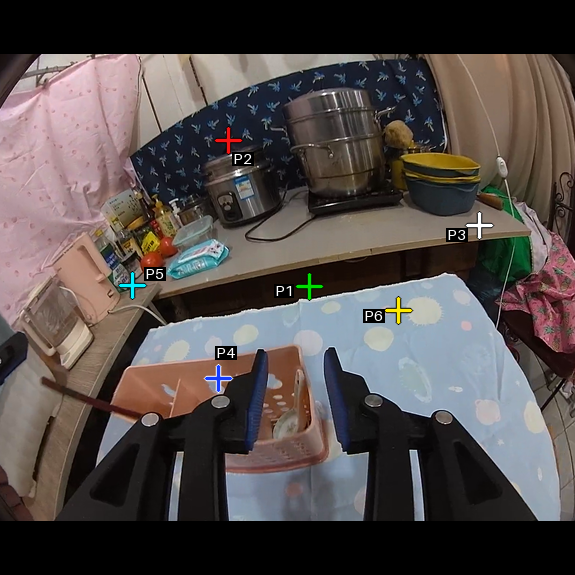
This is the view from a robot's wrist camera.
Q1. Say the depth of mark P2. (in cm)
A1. 85.6 centimeters

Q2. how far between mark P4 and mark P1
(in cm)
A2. 49.1 centimeters

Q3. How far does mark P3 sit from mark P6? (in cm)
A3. 37.5 centimeters

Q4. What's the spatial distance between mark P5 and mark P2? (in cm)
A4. 70.7 centimeters

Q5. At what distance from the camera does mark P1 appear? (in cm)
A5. 66.7 centimeters

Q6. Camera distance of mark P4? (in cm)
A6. 20.1 centimeters

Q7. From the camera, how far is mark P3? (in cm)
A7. 43.9 centimeters

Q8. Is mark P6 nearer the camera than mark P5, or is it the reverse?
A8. mark P6

